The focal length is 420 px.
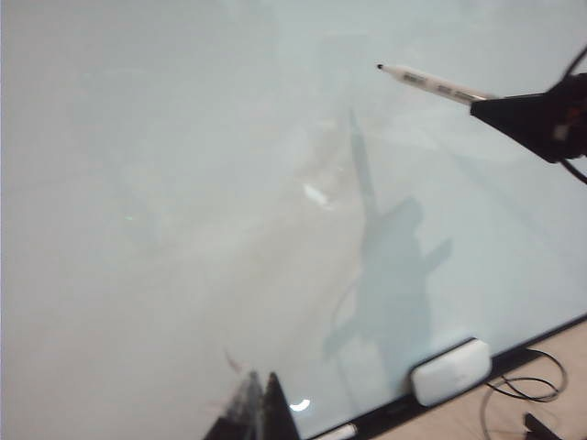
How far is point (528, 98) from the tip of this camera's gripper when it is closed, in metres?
0.311

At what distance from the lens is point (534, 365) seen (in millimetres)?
1509

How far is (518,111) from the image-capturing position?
32.1cm

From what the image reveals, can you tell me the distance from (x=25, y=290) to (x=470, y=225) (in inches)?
20.73

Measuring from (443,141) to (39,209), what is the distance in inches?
17.45

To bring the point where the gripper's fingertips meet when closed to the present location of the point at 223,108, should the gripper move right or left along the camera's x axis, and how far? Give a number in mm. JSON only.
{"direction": "left", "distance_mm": 68}

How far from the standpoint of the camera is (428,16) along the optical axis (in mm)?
458

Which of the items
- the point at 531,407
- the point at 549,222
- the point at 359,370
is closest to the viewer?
the point at 359,370

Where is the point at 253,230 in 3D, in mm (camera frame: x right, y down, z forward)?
(-53, 11, 463)

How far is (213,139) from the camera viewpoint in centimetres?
41.6

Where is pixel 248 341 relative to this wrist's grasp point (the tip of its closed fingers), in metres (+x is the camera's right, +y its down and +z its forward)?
(-0.055, 0.108, 0.410)

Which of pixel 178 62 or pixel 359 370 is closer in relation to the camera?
pixel 178 62

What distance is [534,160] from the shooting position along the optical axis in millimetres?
575

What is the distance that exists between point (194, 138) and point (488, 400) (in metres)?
1.417

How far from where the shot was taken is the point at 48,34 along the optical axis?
34.2cm

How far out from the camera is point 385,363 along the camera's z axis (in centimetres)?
59.4

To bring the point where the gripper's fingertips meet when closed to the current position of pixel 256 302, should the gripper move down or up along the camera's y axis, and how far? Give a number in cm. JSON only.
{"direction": "down", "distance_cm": 5.9}

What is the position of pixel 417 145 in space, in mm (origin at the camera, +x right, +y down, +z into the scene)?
(140, -92, 504)

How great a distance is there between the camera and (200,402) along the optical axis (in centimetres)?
50.8

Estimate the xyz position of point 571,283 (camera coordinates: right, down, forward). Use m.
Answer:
(0.445, 0.103, 0.688)

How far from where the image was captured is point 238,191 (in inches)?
17.40

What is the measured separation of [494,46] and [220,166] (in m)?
0.356

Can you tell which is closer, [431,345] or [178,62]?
[178,62]

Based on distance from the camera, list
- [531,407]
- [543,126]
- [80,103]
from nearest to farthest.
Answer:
1. [543,126]
2. [80,103]
3. [531,407]

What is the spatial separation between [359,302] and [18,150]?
0.406m

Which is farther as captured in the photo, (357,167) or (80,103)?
(357,167)

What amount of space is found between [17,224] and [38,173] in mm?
51
